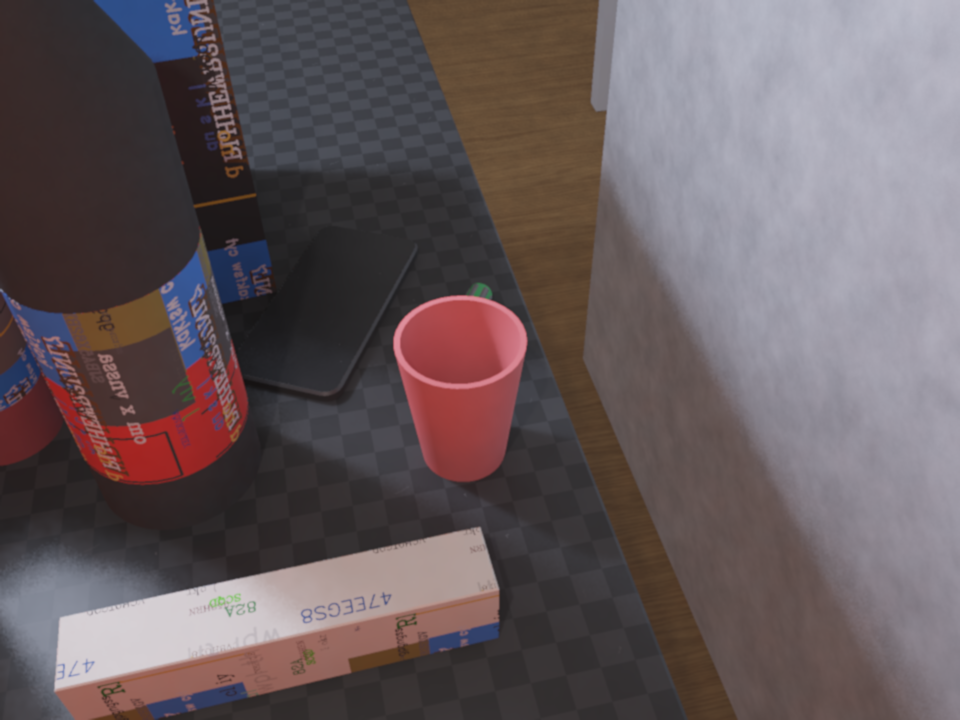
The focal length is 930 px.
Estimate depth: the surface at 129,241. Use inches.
14.6 inches
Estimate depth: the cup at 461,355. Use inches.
20.2 inches
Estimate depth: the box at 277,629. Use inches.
15.9 inches
